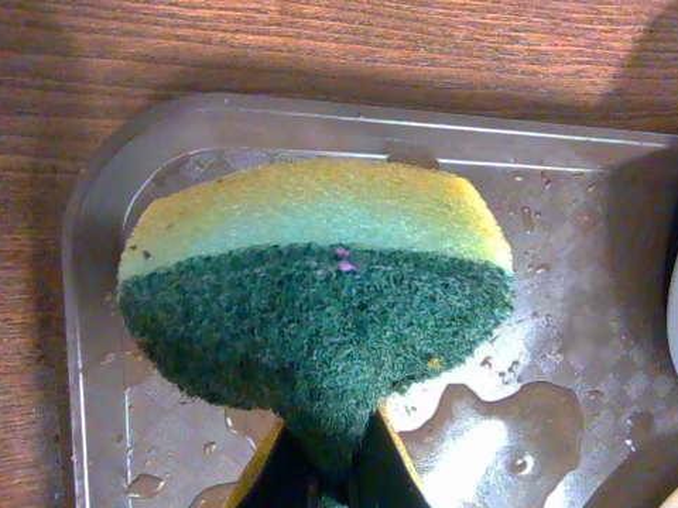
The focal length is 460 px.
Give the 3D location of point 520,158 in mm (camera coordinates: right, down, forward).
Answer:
(73, -38, 183)

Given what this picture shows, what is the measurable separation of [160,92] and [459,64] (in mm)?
108

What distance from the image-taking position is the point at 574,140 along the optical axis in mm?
183

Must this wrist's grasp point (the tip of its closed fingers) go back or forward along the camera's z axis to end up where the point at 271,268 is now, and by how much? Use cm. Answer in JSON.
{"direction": "back", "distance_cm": 2.6}

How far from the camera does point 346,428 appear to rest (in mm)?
76

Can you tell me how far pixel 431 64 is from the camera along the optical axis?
16.9cm

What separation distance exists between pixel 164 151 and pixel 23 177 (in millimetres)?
44

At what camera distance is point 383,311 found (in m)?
0.07

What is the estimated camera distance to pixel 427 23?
0.546ft

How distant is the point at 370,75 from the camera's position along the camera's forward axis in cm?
16.4

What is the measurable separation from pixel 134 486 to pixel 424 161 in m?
0.16

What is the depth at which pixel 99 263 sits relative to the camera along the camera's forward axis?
14.6 cm

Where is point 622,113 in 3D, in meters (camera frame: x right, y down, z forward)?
(0.122, -0.060, 0.195)

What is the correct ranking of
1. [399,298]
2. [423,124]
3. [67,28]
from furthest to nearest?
[423,124] > [67,28] > [399,298]

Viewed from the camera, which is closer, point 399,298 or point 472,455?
point 399,298

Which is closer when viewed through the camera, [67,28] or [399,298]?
[399,298]

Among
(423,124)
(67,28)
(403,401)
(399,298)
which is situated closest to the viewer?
(399,298)

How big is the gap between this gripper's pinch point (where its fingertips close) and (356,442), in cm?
1.9

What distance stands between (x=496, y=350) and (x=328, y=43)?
14.0 centimetres

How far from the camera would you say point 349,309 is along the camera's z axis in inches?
2.81

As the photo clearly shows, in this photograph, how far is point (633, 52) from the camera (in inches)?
7.56

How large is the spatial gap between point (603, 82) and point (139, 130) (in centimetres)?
18.2

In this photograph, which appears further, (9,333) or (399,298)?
(9,333)

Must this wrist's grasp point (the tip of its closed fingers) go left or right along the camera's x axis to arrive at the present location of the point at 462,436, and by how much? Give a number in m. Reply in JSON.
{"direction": "right", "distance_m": 0.055}

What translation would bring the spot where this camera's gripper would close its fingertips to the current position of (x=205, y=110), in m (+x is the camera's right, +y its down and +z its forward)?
(-0.039, -0.077, 0.042)

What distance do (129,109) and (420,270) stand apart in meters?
0.12

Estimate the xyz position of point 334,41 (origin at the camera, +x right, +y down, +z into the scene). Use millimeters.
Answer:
(-2, -74, 159)
